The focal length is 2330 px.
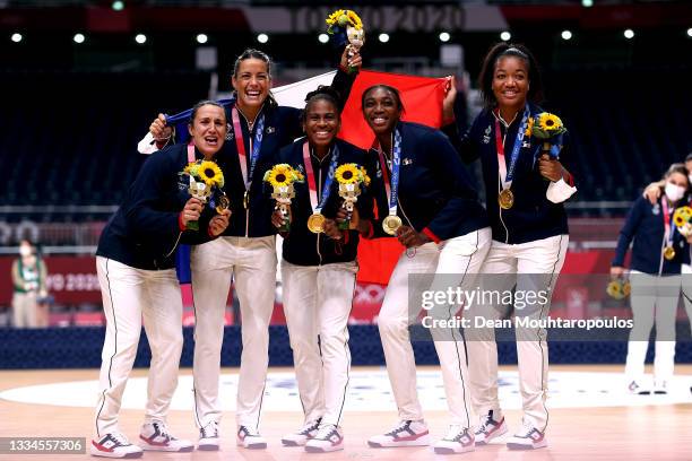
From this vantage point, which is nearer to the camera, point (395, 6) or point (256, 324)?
point (256, 324)

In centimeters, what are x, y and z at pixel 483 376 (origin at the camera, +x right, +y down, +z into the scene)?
(76, 81, 1289)

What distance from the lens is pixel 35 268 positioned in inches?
1026

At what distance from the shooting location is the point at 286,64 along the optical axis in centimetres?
4728

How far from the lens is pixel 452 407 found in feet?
40.2

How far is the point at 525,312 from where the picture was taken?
12383mm

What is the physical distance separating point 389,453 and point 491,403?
111 cm

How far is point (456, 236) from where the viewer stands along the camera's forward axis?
40.6ft

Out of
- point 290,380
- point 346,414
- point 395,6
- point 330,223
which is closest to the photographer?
point 330,223

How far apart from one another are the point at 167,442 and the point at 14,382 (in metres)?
9.67

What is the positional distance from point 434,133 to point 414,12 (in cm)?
3520

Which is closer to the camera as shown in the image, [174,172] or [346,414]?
[174,172]

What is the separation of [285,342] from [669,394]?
22.6ft

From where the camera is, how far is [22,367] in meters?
25.0

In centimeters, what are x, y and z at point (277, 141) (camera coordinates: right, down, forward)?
(-39, -50, 1320)

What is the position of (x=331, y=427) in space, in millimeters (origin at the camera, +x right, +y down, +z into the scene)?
(-75, 1044, 12320)

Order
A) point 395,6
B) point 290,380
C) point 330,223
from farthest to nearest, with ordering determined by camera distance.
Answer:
point 395,6
point 290,380
point 330,223

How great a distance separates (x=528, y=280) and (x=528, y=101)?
105 centimetres

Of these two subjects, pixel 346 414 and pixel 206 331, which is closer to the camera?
pixel 206 331

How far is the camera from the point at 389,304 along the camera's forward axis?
12547mm

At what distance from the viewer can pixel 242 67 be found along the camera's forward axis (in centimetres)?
1302

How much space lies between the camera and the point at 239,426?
1293 cm

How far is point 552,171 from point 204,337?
2.19m
